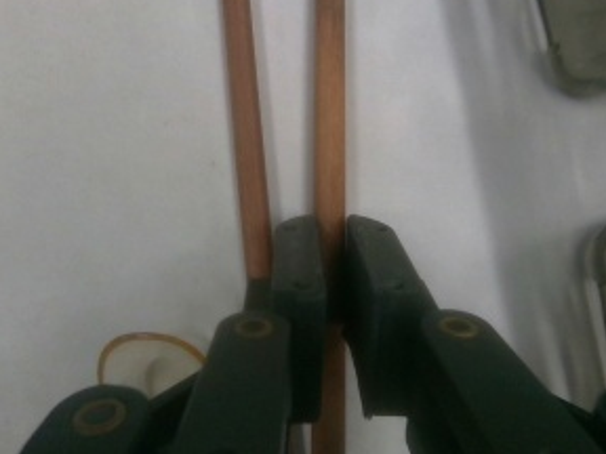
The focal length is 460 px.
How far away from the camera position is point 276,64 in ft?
0.362

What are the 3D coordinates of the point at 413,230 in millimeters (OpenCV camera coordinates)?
(28, 1, 116)

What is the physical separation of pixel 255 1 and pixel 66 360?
98 millimetres

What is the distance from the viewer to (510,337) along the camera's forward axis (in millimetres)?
120

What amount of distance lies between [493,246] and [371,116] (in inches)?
1.79

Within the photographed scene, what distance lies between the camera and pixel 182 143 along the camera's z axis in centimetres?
10.9

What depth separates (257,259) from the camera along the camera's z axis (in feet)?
0.358

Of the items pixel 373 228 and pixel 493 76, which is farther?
pixel 493 76

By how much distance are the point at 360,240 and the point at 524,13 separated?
79 mm

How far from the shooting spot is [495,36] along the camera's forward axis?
115 mm

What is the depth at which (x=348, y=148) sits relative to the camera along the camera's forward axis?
0.371 feet

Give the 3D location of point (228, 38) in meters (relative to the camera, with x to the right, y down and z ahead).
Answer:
(-0.018, -0.045, 0.108)

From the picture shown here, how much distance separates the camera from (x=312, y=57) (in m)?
0.111

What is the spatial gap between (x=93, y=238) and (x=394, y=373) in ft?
0.252

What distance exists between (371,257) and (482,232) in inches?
2.01

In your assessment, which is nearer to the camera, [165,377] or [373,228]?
[373,228]

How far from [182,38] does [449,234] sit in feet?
0.266

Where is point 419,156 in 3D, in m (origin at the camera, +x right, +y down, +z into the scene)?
(0.029, -0.018, 0.115)

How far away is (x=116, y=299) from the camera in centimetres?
10.9

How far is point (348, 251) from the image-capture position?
3.62 inches
